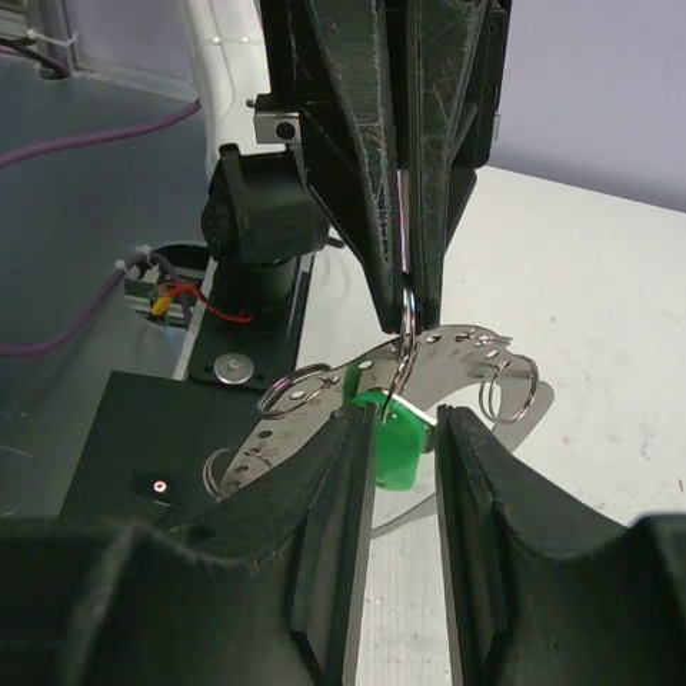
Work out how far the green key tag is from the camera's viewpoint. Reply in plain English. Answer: About 14.6 centimeters.
